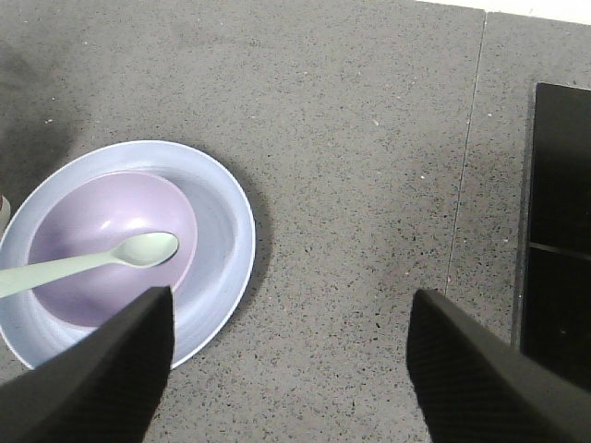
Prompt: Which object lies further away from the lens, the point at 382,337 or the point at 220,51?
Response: The point at 220,51.

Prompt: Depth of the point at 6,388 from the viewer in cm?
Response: 7.1 centimeters.

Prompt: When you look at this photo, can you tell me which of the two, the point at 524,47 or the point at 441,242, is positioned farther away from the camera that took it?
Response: The point at 524,47.

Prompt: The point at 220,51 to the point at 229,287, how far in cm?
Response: 29.8 centimeters.

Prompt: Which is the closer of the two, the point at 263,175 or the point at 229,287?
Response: The point at 229,287.

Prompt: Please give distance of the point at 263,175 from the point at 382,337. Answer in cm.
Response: 19.0 centimeters.

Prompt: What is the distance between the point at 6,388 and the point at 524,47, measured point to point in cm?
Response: 57.4 centimeters.

